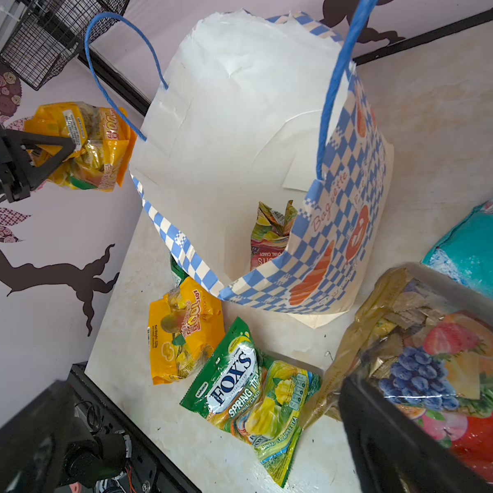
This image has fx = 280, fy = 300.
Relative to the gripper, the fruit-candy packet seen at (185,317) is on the left.
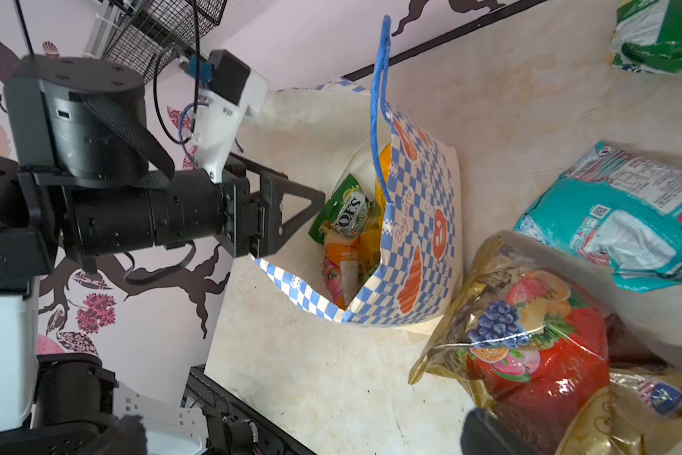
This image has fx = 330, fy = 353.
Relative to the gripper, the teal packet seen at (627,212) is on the right.
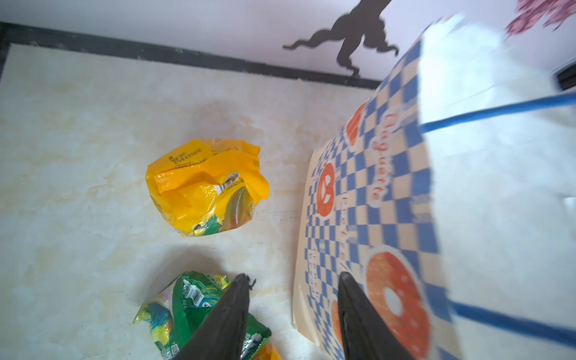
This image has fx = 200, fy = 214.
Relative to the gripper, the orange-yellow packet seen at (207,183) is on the left.
